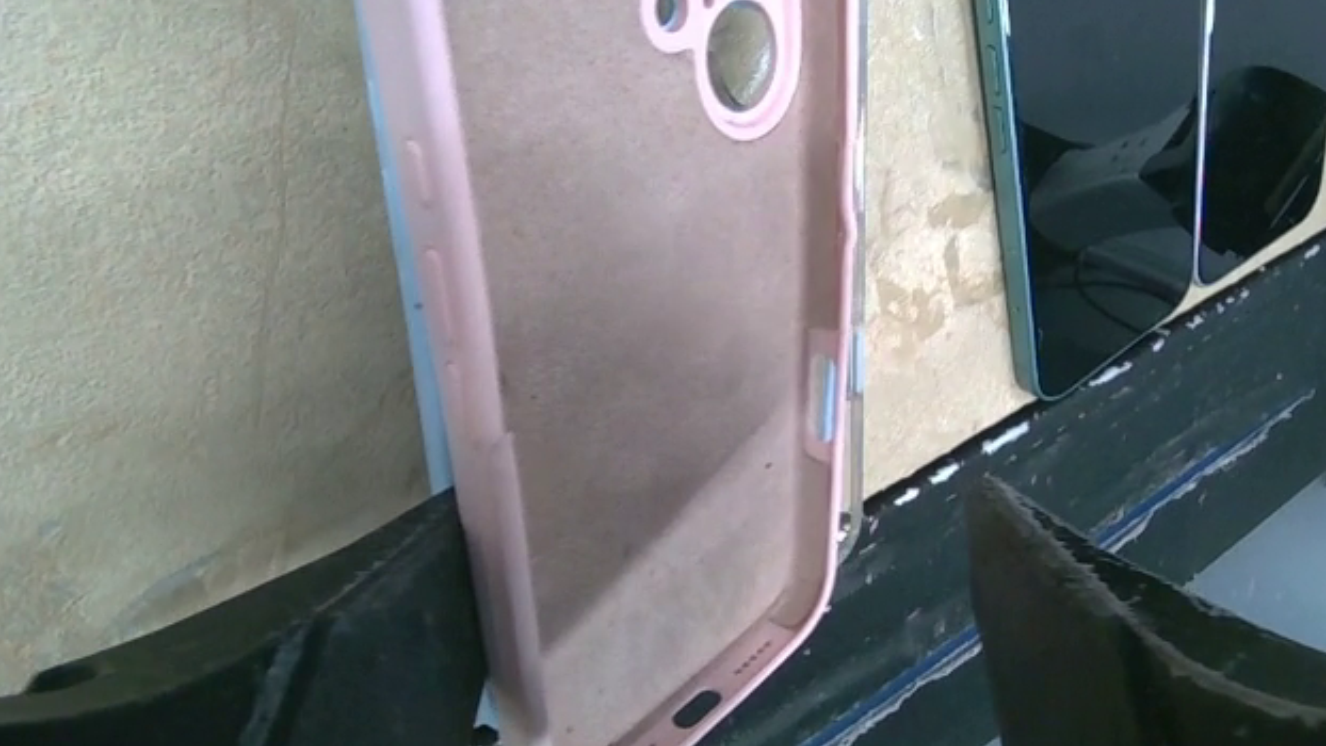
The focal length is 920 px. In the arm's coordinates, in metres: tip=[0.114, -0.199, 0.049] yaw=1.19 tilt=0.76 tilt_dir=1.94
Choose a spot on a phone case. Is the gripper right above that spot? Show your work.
Phone case: at (617, 75)
Where the gripper would land: (701, 463)
Offset right in the picture ≈ -0.015 m
Offset up in the picture ≈ 0.065 m
Picture right, in the arm's axes = (cos(yaw), sin(yaw)) = (cos(1.19), sin(1.19)) = (0.372, 0.928)
Picture up, in the arm's axes = (-sin(yaw), cos(yaw)) = (-0.928, 0.372)
Move = offset right × picture right + offset up × picture up = -0.015 × (0.372, 0.928) + 0.065 × (-0.928, 0.372) = (-0.066, 0.010) m
Target = tip + move = (0.114, -0.199) + (-0.066, 0.010) = (0.048, -0.189) m
Length of the move = √((-0.066)² + 0.010²) = 0.067 m
Lined up (within 0.02 m)? 0.067 ≥ 0.02, so no
